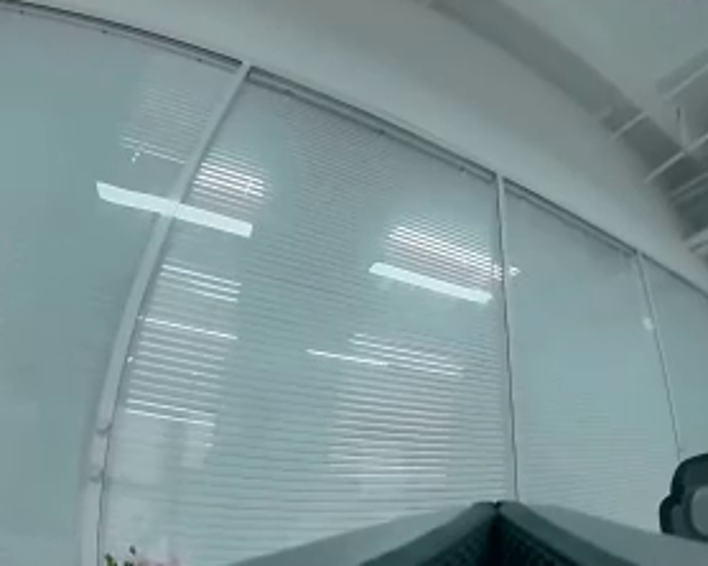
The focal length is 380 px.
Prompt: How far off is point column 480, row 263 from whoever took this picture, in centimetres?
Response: 130.5

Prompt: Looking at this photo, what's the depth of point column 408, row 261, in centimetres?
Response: 120.8

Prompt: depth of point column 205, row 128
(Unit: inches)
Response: 45.5

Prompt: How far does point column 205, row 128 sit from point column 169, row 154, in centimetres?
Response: 13.9

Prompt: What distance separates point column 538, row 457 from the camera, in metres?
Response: 1.030

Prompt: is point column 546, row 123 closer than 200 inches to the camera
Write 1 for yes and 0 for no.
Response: 1

